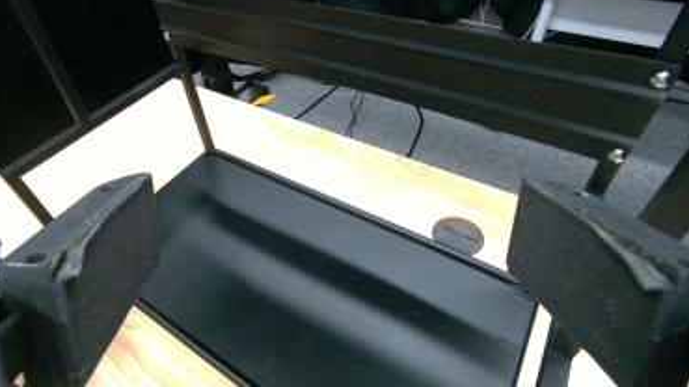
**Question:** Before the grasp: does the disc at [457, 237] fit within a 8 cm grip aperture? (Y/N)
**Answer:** Y

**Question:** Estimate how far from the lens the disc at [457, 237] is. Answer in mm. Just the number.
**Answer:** 372

